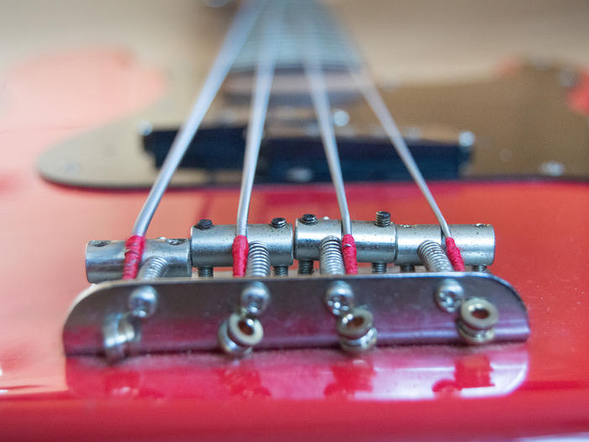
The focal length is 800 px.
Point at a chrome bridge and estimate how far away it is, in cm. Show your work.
Position in the image: (294, 296)
Opposite edges: (73, 306), (508, 286)
Apparent span = sqrt((508 - 73)**2 + (306 - 286)**2) = 435 px
Physical span ~ 7.7 cm
Distance = focal length * physical span / apparent span = 800 * 7.7 / 435 = 14.2 cm
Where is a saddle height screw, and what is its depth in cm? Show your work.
Position in the image: (382, 224)
Opposite edges: (378, 273), (383, 210)
Apparent span = sqrt((383 - 378)**2 + (273 - 210)**2) = 63 px
Physical span ~ 1.2 cm
Distance = focal length * physical span / apparent span = 800 * 1.2 / 63 = 15.2 cm
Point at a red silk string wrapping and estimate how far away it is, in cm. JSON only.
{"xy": [133, 256], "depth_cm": 14.9}
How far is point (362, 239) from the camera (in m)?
0.155
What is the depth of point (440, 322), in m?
0.143
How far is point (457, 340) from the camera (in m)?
0.144
